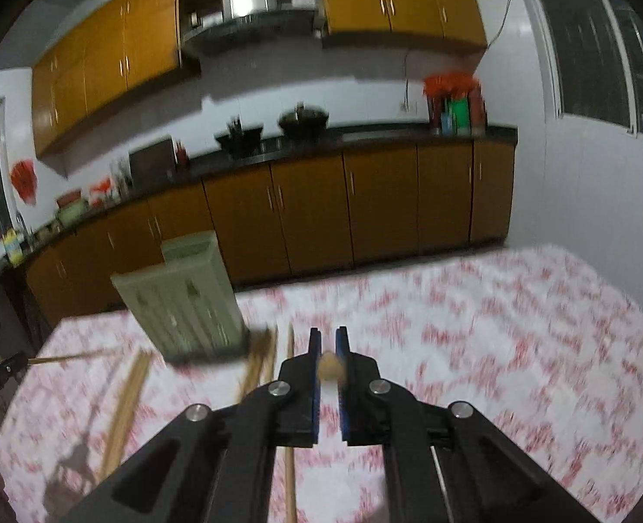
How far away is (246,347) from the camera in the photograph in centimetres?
33.1

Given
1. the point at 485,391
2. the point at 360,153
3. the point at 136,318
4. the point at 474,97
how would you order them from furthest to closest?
the point at 474,97 > the point at 360,153 > the point at 136,318 > the point at 485,391

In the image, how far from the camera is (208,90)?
60.70 inches

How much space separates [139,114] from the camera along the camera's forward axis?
1.53 meters

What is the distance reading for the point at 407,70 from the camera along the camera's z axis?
5.157ft

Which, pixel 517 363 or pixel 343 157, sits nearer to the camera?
pixel 517 363

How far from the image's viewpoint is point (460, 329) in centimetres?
30.5

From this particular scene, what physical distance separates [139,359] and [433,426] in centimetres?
41.8

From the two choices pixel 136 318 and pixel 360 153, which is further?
pixel 360 153

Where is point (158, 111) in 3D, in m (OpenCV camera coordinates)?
(-1.269, -1.173, 1.550)

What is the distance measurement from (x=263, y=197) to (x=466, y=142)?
1.24 meters

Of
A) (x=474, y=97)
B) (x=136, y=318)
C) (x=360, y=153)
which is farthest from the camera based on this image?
(x=474, y=97)

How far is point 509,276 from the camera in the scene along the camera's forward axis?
1.252 ft

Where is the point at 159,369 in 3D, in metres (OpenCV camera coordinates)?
(-0.229, 0.150, 0.303)

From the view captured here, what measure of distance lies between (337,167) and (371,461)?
1355 millimetres

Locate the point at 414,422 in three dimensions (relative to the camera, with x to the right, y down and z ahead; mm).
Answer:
(24, 42, 58)

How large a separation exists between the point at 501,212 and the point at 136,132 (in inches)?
111.87

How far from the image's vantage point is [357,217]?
1.50 metres

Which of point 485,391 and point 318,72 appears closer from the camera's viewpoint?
point 485,391

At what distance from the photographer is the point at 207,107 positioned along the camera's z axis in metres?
1.60

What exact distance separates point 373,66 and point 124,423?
220.8cm

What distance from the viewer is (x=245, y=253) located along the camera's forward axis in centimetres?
154.0

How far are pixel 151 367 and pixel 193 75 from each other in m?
1.99
